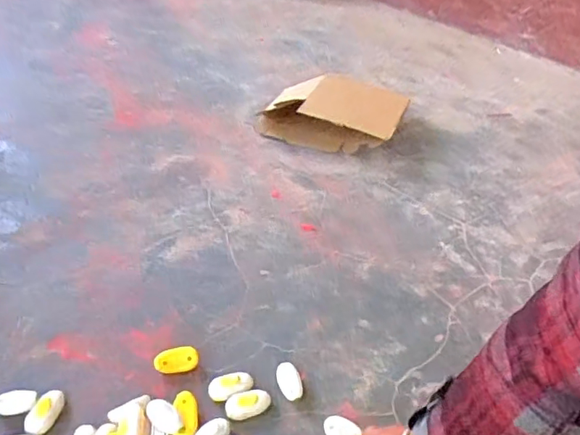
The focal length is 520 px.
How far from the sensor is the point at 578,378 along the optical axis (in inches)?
11.24

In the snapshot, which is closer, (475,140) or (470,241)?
(470,241)

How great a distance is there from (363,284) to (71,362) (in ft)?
1.567

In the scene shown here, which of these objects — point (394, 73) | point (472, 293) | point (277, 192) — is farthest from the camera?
point (394, 73)

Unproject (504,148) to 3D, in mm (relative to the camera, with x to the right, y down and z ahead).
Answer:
(548, -175, 1327)

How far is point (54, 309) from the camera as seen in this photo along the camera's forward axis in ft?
2.722

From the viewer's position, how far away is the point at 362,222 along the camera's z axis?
1.026 m

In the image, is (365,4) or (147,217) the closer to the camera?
(147,217)

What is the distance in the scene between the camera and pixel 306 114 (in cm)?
128.1

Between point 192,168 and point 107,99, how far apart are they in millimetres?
384

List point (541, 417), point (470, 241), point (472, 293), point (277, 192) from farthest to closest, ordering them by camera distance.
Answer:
1. point (277, 192)
2. point (470, 241)
3. point (472, 293)
4. point (541, 417)

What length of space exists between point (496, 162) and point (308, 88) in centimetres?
51.0

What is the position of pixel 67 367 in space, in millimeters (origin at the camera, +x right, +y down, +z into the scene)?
(-323, 217, 751)

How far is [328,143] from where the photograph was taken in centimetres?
126.0

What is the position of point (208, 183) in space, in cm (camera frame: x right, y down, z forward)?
(-17.9, -7.5, 113.7)

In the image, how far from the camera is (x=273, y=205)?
3.519 feet

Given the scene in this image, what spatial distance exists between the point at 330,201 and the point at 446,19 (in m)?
1.309

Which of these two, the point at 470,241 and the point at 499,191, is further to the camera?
the point at 499,191

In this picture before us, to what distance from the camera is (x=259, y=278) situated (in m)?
0.898

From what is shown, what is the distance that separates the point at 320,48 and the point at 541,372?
1.698 m

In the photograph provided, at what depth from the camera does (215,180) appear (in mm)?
1146

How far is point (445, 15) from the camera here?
2.027m

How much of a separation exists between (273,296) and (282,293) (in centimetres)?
1.7
